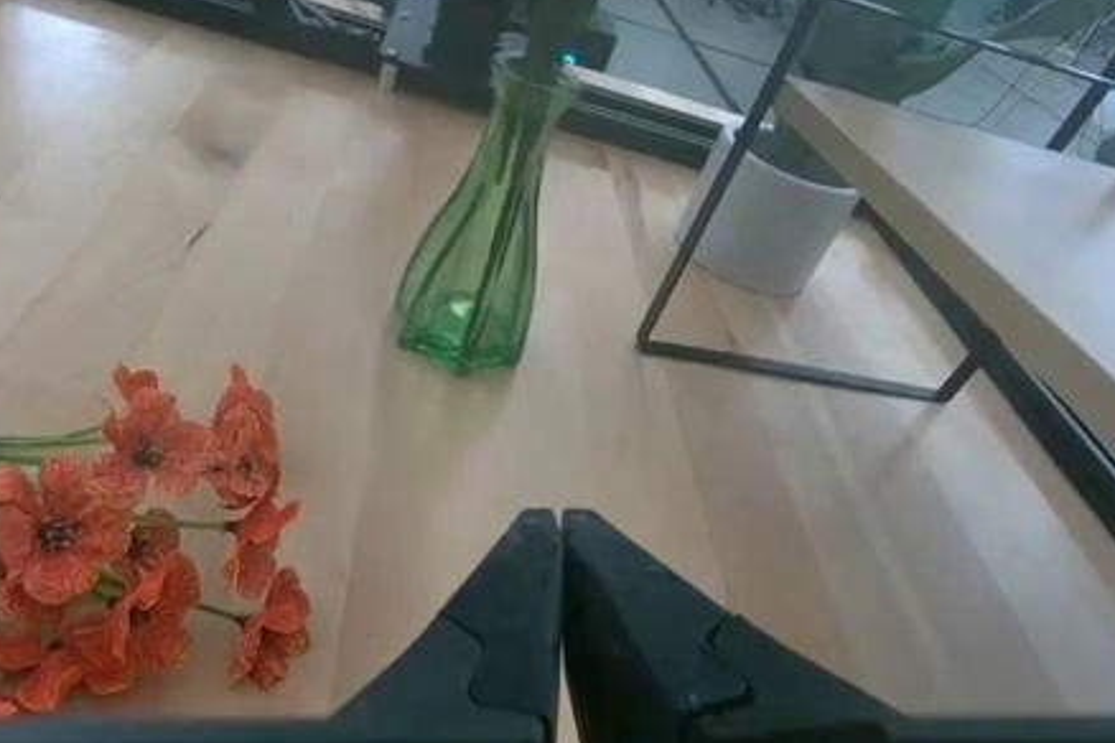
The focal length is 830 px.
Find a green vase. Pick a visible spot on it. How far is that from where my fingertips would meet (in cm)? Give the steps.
Where the fingertips would meet: pixel (573, 559), depth: about 10.9 cm
Green vase: pixel (474, 258), depth: about 34.4 cm
Ahead = object depth - fingertip depth = 34.4 - 10.9 = 23.5 cm
Right of the fingertips: about -1.8 cm
Down from the fingertips: about -8.5 cm
Total distance = sqrt(ahead^2 + right^2 + down^2) = sqrt(23.5^2 + (-1.8)^2 + (-8.5)^2) = 25.1 cm
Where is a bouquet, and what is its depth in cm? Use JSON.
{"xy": [11, 522], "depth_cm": 19.4}
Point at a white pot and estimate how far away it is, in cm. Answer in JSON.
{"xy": [780, 215], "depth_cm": 49.2}
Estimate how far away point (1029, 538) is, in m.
0.401
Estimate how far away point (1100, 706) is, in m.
0.326
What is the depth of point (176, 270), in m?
0.370
